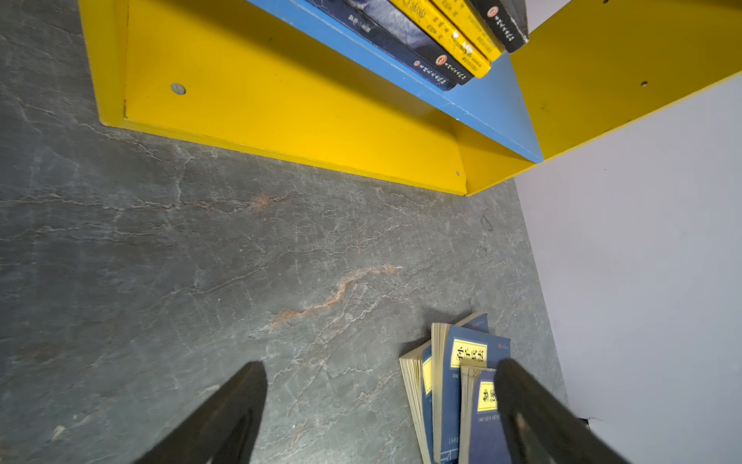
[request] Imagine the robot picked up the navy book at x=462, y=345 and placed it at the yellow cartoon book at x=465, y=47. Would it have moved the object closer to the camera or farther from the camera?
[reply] Closer.
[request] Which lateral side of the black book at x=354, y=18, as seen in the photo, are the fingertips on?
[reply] Right.
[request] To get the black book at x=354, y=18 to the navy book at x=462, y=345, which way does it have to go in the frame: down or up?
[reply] Down.
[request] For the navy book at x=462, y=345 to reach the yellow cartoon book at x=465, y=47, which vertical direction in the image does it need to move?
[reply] Up.
